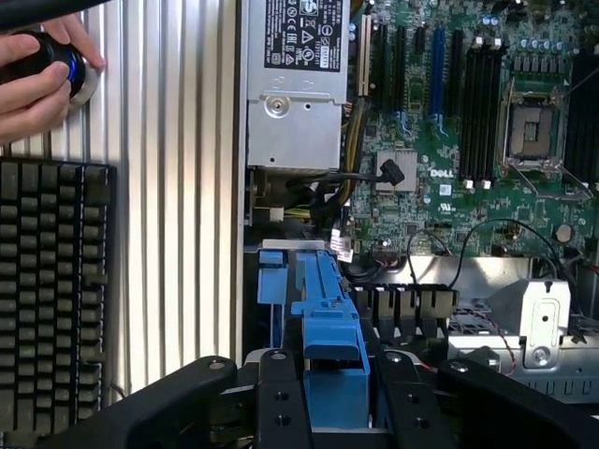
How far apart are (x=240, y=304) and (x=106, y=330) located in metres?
0.24

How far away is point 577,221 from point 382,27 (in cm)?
31.9

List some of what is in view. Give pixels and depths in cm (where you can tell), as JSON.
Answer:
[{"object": "keyboard", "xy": [48, 289], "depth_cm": 37.5}, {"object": "blue carrier", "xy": [332, 323]}]

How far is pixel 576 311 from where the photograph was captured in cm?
43.6

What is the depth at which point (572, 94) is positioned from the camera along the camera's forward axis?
411mm

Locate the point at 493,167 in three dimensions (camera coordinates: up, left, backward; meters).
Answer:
(0.069, -0.220, -0.413)

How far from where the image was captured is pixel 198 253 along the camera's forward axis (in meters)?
0.42

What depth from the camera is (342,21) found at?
0.795 ft

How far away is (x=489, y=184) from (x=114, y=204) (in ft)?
1.33

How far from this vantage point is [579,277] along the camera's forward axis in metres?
0.43

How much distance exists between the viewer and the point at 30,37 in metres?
0.32

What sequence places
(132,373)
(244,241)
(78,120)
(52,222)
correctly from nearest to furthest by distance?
(244,241) < (52,222) < (78,120) < (132,373)

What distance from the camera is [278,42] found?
24.0 cm

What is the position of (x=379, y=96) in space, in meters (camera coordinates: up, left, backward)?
(0.140, -0.085, -0.390)

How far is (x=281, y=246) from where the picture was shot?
26.6 cm

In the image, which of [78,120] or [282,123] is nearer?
[282,123]

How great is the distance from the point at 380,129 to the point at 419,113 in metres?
0.05

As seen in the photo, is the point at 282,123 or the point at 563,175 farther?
the point at 563,175
